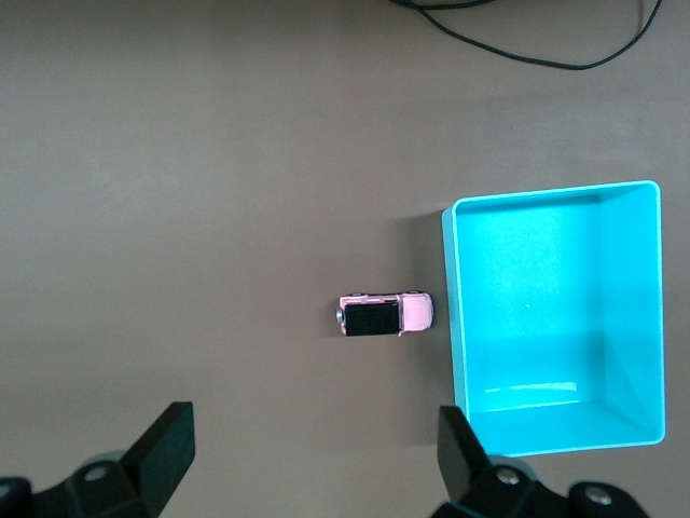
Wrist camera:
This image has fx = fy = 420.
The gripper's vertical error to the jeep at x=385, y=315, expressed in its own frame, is 0.056 m down.
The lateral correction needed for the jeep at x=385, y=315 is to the right.
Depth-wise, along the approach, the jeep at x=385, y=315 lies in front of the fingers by 0.379 m.
